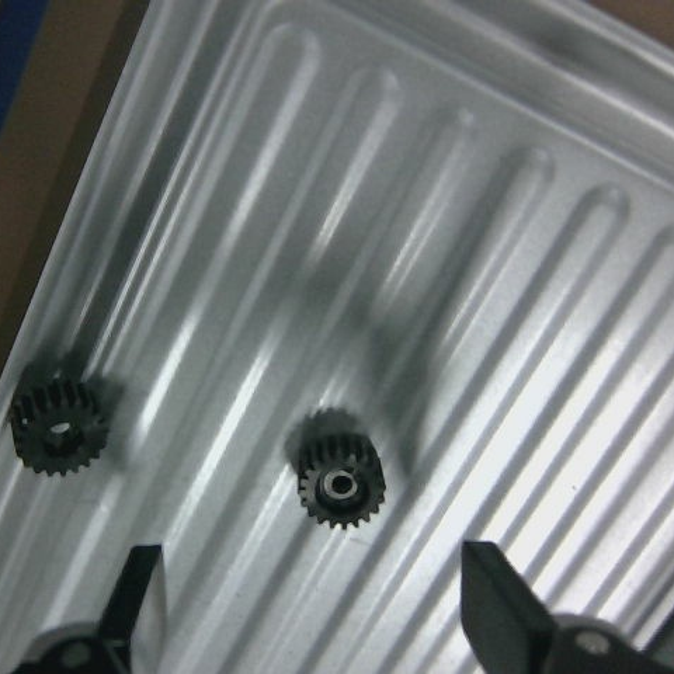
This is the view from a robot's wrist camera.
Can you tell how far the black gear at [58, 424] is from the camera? It's about 0.156 meters away.
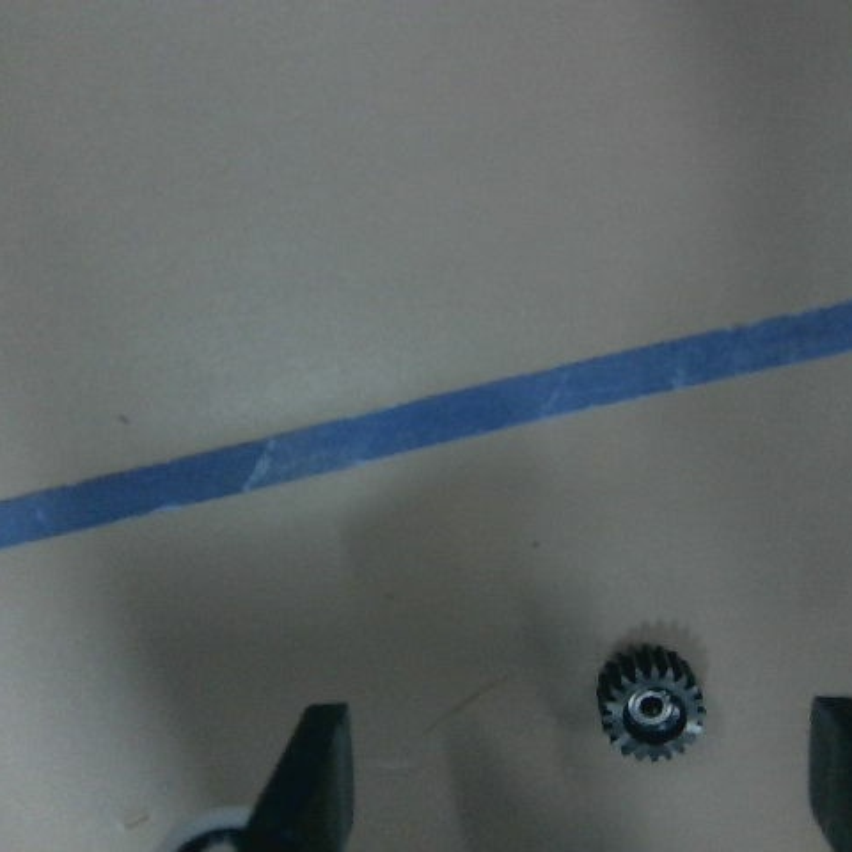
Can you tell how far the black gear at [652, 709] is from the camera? It's about 0.180 meters away.
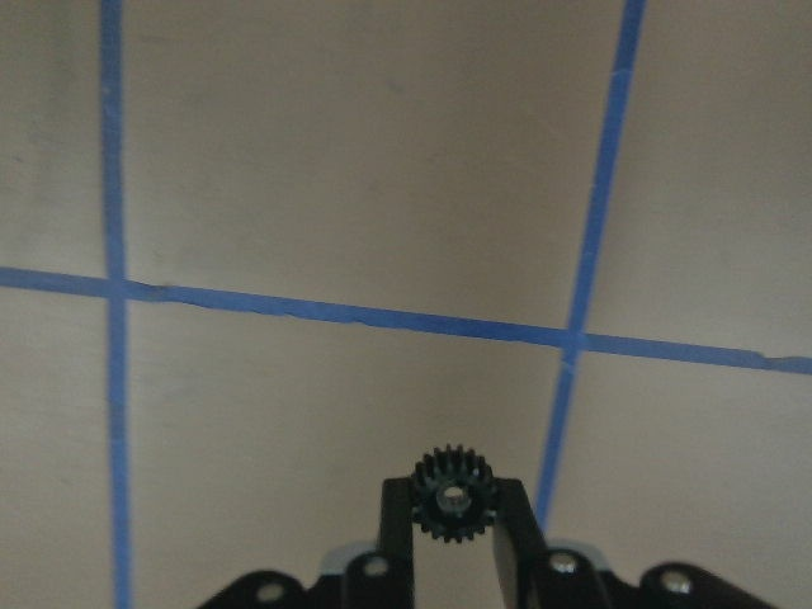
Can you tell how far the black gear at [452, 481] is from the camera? It's about 0.151 meters away.
